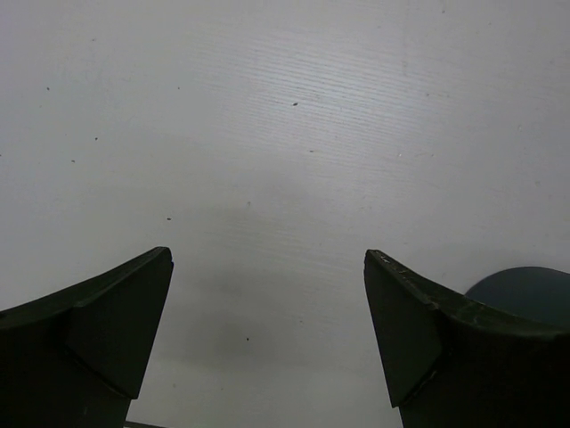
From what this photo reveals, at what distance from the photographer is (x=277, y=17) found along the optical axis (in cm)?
30.7

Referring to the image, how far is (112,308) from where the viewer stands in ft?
0.329

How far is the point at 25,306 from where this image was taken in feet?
0.272

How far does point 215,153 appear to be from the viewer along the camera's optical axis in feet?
1.048

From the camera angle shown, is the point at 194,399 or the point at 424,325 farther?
the point at 194,399

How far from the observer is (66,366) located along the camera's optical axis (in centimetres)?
7.9

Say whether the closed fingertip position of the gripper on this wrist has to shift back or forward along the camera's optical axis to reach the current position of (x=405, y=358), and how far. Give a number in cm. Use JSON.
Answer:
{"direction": "back", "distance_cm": 4.9}

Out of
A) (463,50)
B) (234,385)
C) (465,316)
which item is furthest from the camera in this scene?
(234,385)

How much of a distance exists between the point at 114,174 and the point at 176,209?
6.6cm

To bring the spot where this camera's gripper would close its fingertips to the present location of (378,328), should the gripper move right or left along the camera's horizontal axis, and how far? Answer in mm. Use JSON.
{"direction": "right", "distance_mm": 42}

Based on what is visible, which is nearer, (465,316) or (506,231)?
(465,316)

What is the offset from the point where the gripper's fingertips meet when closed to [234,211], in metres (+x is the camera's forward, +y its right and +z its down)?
(0.176, -0.035, -0.022)

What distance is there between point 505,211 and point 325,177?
17.3 cm

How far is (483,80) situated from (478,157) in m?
0.069

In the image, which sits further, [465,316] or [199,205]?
[199,205]

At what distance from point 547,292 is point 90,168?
1.300 feet

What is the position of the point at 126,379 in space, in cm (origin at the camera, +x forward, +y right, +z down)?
(10.9, -4.8, 5.1)

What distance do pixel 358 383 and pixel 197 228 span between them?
219mm

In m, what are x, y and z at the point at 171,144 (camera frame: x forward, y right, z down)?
(0.319, -0.098, -0.066)

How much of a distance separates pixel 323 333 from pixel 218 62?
0.883ft

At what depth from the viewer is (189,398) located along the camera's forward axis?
1.129 ft

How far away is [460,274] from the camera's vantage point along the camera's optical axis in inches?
13.05

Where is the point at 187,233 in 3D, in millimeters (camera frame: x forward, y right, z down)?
(327, -85, 15)

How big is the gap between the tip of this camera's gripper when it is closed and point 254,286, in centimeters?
19.0

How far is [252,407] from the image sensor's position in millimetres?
345

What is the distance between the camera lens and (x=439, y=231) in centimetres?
32.8

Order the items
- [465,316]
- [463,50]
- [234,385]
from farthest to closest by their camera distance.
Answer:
[234,385]
[463,50]
[465,316]
